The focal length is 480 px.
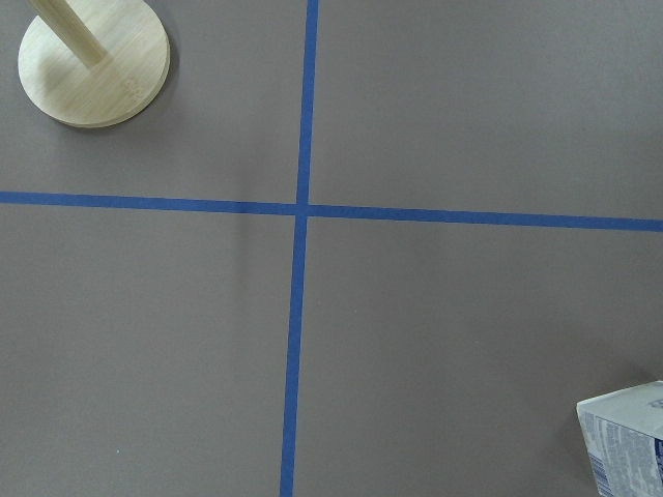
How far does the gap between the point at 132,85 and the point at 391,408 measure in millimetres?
339

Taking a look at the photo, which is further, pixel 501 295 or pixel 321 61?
pixel 321 61

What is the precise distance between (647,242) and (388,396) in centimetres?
24.8

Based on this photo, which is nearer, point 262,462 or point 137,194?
point 262,462

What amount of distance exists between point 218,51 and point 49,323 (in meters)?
0.268

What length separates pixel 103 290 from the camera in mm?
390

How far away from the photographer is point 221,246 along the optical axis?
0.395 m

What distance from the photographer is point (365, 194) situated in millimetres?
402

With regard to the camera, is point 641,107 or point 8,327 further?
point 641,107

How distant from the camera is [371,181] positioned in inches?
15.90

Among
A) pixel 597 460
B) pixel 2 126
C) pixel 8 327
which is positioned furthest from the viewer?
pixel 2 126

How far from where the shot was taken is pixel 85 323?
1.266 ft

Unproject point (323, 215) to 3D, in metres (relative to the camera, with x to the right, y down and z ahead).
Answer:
(-0.007, -0.029, 0.399)

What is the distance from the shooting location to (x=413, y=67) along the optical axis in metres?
0.419

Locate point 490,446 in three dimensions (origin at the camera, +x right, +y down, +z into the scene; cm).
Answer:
(12.3, 15.1, 37.3)

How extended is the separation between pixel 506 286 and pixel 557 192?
9.2 centimetres

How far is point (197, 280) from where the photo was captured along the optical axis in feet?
1.283

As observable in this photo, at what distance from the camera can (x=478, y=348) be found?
38.4 cm

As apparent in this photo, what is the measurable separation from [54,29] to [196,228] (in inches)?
7.12

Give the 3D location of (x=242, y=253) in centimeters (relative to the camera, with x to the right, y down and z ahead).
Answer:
(-7.3, 0.1, 39.5)

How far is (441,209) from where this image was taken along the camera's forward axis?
0.401m

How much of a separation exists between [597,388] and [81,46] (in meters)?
0.491

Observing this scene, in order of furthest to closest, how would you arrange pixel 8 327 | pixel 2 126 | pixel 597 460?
pixel 2 126
pixel 8 327
pixel 597 460
